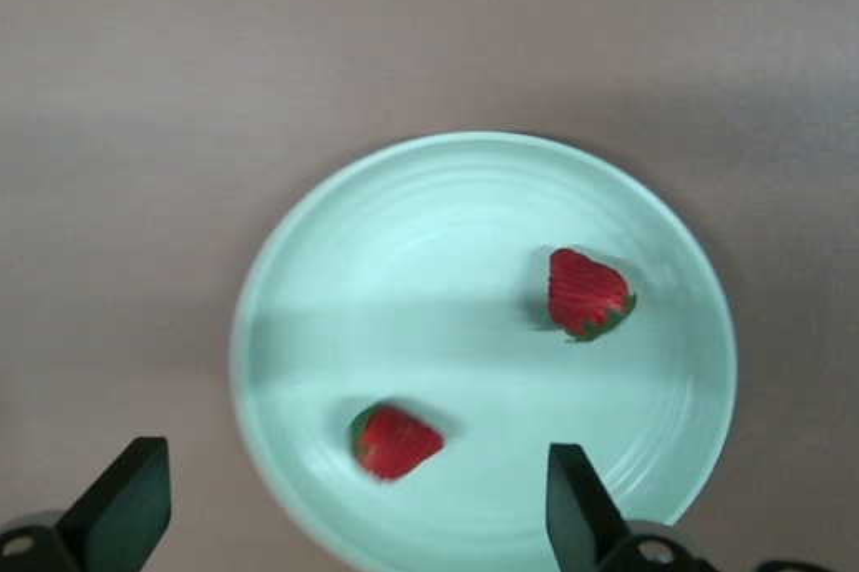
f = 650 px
Is the gripper's left side, from the camera's view, the side facing the strawberry at 591,299? Answer: no
Fill the blank with left or right so the sentence is correct for the camera view: 'The gripper is not to the ___ of the strawberry at 591,299.' Answer: right
